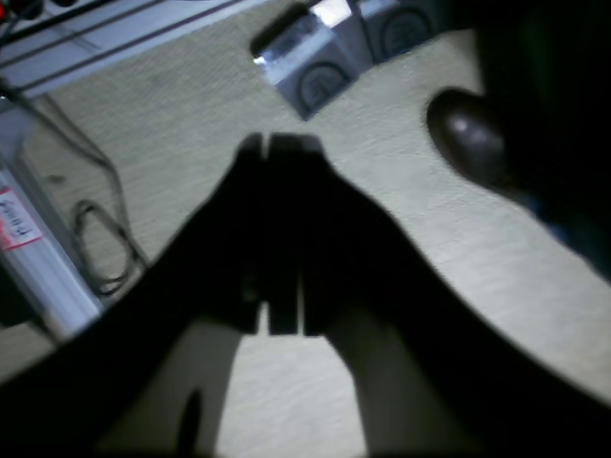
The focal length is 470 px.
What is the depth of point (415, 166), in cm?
70.2
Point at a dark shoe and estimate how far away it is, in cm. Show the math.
Location: (466, 136)
Endpoints: (450, 165), (505, 141)
Span in the image = √((505 - 450)² + (165 - 141)²) = 60 px
True span ≈ 7.8 cm
Distance from the camera = focal length · true span / span in the image = 470 · 7.8 / 60 = 61.1 cm
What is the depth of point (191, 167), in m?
0.669
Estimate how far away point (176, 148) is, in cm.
65.2
